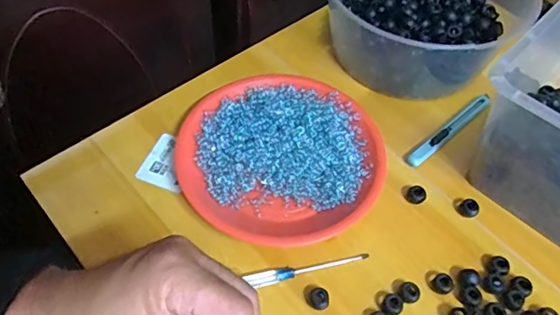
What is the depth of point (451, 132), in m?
0.53
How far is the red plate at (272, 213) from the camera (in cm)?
49.3
